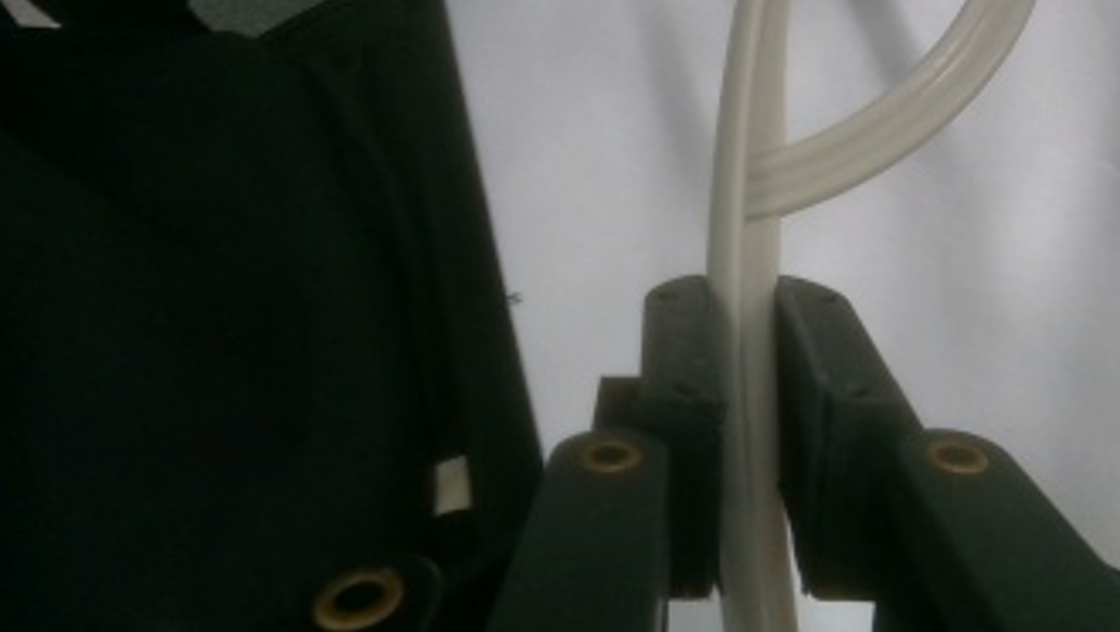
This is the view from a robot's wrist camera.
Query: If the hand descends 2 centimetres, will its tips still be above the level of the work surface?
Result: Yes.
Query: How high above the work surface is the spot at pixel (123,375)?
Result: Around 0.0 centimetres.
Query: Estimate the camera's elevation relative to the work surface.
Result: Around 16.8 centimetres.
